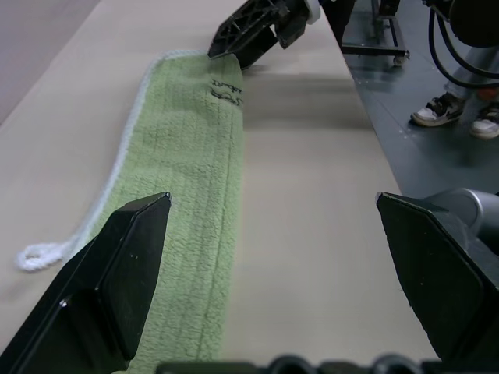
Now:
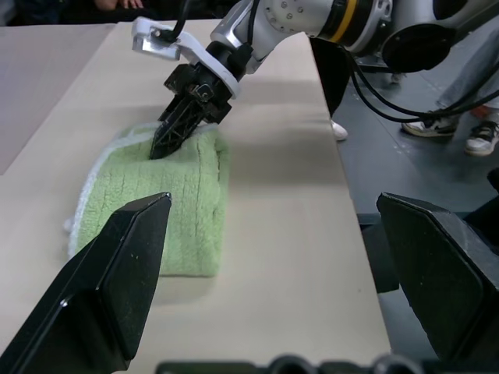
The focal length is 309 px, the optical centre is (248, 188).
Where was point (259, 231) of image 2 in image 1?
[285, 222]
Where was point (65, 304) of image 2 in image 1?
on the gripper
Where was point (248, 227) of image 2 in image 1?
[272, 218]
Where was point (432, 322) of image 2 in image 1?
on the gripper
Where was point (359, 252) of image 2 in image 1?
hidden
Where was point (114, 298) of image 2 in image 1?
on the gripper
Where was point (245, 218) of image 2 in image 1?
[267, 206]
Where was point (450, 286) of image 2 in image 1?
on the gripper
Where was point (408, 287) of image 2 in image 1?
on the gripper
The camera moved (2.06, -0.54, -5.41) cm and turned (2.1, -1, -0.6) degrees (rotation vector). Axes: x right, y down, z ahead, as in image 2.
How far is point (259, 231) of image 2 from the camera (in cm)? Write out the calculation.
In image 1: (285, 222)
Lens distortion: small
With the camera's turn undone = (285, 222) rotated by (-2.1, 1, 0.6) degrees = (290, 234)
Parallax in x = 290 − 259 = 31 px
Pixels from centre = 290 − 248 = 42 px
Depth = (focal length × move right − pixels from centre × move ahead) ÷ parallax = (309 × 2.06 − 42 × (-5.41)) ÷ 31 = (636.54 − (-227.22)) ÷ 31 = 863.76 ÷ 31 = 27.9 cm
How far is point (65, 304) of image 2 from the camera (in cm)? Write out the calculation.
In image 1: it moves with the camera, so can't triangulate
Depth ≈ 5.6 cm
